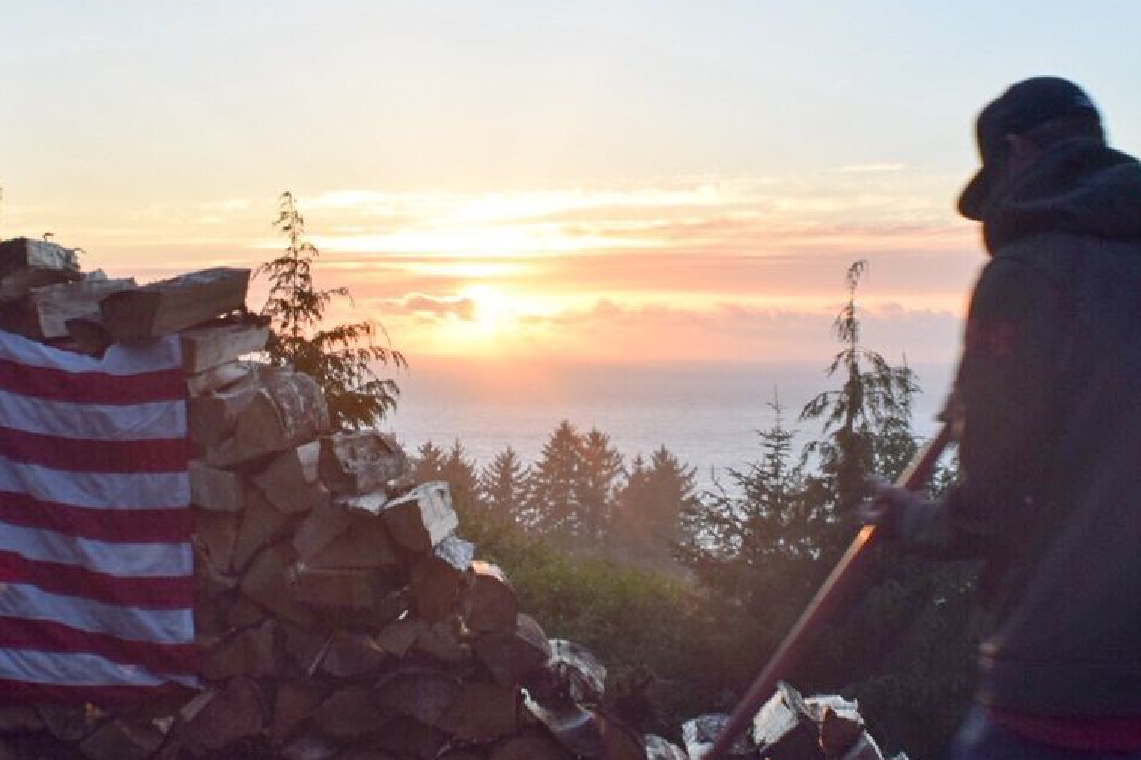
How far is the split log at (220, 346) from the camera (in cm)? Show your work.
Edges: (183, 357), (268, 328)
Real span ~ 29.8 cm
Span in pixels = sqrt((268 - 183)**2 + (357 - 328)**2) = 90 px
Focal length ~ 1340 px
Distance = focal length * real span / span in pixels = 1340 * 29.8 / 90 = 443.7 cm
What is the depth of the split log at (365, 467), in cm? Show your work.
Edges: (320, 463), (411, 463)
Real span ~ 30.0 cm
Span in pixels = 411 - 320 = 91 px
Distance = focal length * real span / span in pixels = 1340 * 30.0 / 91 = 441.8 cm
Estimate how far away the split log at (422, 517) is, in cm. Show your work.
Edges: (385, 528), (451, 492)
Real span ~ 23.1 cm
Span in pixels = sqrt((451 - 385)**2 + (528 - 492)**2) = 75 px
Distance = focal length * real span / span in pixels = 1340 * 23.1 / 75 = 412.7 cm
